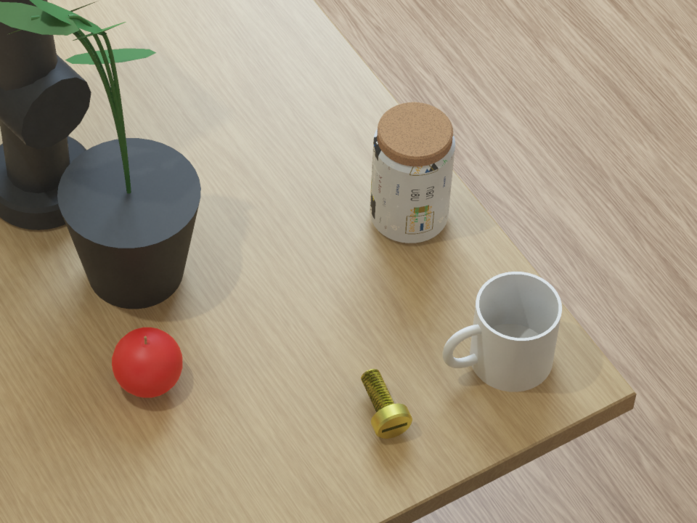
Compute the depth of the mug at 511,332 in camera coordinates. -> 7.2 ft
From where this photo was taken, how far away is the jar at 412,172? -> 7.1 ft
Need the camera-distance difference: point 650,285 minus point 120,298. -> 3.4 ft
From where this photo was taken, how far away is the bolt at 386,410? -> 6.9 ft
